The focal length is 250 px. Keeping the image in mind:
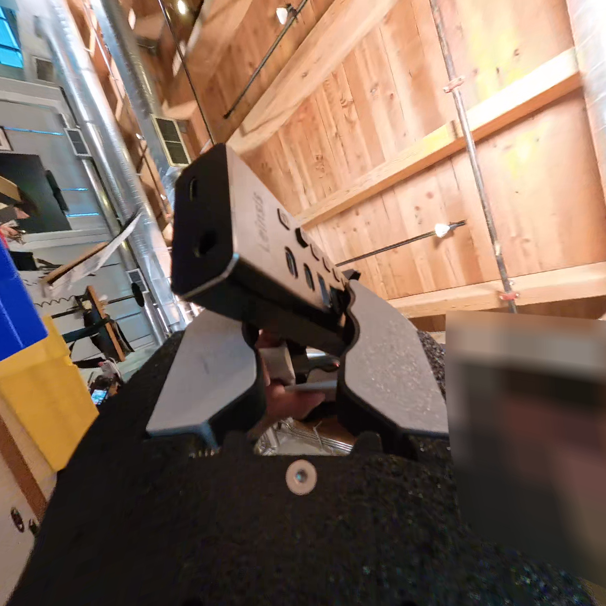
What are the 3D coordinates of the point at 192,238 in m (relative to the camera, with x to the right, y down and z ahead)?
(-0.030, -0.018, 0.069)

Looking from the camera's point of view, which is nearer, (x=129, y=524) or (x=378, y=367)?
(x=129, y=524)

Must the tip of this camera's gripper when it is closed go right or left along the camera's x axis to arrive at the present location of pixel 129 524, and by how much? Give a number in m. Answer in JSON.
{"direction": "left", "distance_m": 0.029}

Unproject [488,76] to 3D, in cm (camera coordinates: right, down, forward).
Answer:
(133.2, -162.5, 182.7)

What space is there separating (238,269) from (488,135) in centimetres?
265.8

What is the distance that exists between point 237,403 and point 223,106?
15.340 feet

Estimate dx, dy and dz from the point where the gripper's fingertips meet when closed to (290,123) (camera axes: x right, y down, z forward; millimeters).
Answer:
(-146, -2101, 2844)

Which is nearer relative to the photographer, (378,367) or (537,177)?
(378,367)

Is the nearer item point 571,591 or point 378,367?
point 571,591

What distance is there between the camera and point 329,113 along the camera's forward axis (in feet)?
8.707

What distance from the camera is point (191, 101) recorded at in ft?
12.684

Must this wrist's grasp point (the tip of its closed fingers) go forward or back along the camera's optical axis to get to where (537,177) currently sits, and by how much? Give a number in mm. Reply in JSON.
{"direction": "forward", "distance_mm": 1677}

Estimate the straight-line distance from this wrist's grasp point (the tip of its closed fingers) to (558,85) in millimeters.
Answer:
2285

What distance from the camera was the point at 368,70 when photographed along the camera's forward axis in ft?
7.557

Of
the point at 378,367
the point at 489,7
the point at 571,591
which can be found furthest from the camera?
the point at 489,7

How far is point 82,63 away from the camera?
4.808 metres

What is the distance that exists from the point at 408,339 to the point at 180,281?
0.243 ft

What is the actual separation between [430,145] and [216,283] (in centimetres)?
233.8

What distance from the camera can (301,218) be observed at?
117.13 inches

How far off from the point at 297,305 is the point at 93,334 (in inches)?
132.70

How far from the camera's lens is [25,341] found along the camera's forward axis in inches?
11.93

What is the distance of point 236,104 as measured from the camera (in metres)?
3.414

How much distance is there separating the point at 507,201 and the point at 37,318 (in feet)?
8.684

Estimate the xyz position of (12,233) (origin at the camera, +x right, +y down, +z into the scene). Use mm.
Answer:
(-4356, -1047, 3807)

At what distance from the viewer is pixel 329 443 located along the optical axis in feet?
11.544

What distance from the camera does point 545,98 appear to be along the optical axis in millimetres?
1556

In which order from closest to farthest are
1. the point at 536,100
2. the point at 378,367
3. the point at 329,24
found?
1. the point at 378,367
2. the point at 536,100
3. the point at 329,24
